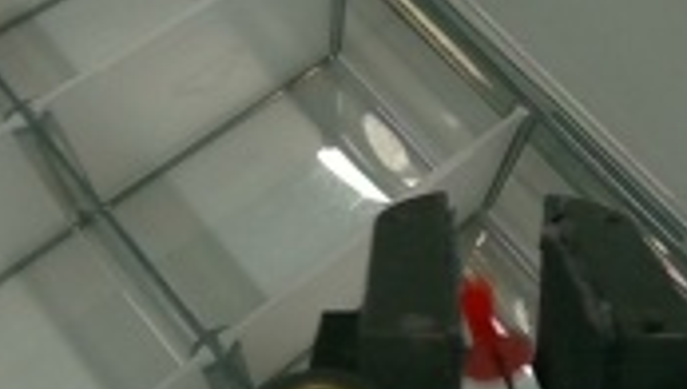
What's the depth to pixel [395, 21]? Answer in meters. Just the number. 0.186
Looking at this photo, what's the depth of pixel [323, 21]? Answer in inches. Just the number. 6.9
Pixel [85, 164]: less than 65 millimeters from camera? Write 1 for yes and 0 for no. 0
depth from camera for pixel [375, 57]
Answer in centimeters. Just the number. 18.9
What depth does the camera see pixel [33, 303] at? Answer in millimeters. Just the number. 166
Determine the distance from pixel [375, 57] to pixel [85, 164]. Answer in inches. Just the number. 2.6
